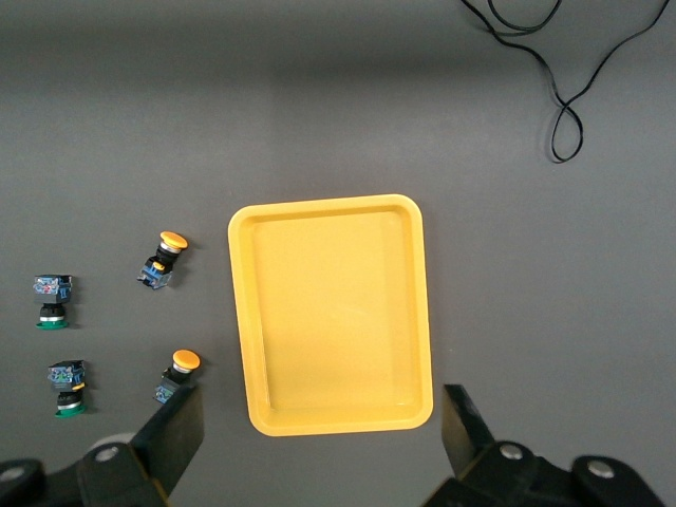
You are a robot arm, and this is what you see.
range offset the spot at (154,154) behind the spot at (508,465):
19.1 in
range offset the spot at (446,38) behind the spot at (167,414):
16.7 in
est. distance the spot at (154,154) to the spot at (508,465):
23.9 in
